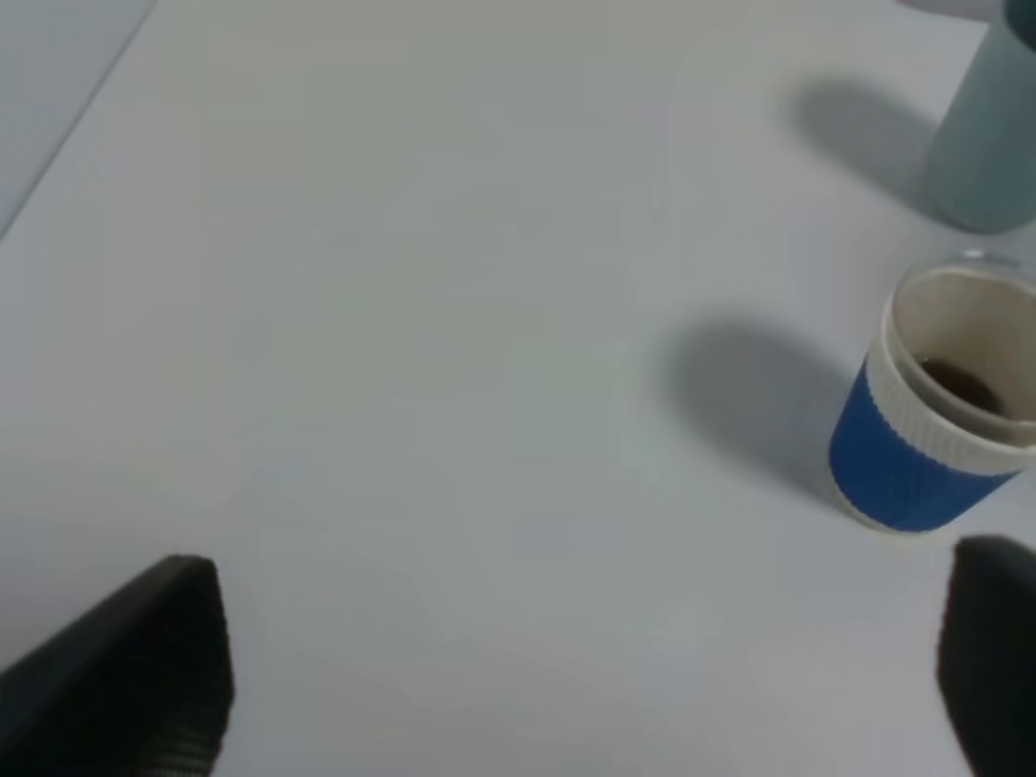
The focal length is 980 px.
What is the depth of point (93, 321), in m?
0.408
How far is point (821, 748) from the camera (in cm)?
31.1
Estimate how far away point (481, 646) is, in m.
0.327
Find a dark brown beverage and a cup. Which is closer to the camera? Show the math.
Dark brown beverage: pixel (965, 381), depth ≈ 34.9 cm
Cup: pixel (936, 424), depth ≈ 29.6 cm
Compare the depths: 29.6 < 34.9
Closer: cup
